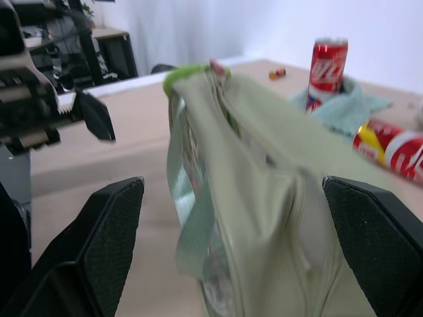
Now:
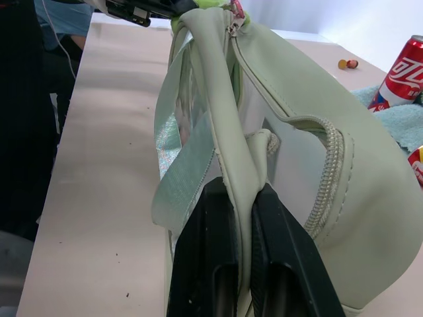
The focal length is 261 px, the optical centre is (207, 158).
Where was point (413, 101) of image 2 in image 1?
[338, 92]
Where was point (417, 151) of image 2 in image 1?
[358, 134]
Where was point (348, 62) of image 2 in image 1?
[277, 73]
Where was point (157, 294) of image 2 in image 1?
out of view
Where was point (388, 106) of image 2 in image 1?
[321, 102]
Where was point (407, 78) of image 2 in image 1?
[326, 76]
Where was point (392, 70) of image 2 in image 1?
[312, 73]
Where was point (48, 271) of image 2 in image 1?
out of view
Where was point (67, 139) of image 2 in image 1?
[39, 238]
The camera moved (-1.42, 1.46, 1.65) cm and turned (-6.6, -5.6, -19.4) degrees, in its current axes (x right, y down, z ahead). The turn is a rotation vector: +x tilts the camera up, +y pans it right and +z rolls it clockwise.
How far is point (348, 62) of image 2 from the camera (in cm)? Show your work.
Match in image 1: (277, 73)
Lens distortion: small
Corrected for the turn = (277, 73) rotated by (6.6, 5.6, 19.4) degrees = (340, 70)
Parallax in x = 340 - 348 = -8 px, too small to triangulate
Depth by eye ≈ 66.2 cm
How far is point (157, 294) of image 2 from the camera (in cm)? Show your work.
Match in image 1: out of view, so can't triangulate
Depth by eye ≈ 18.9 cm
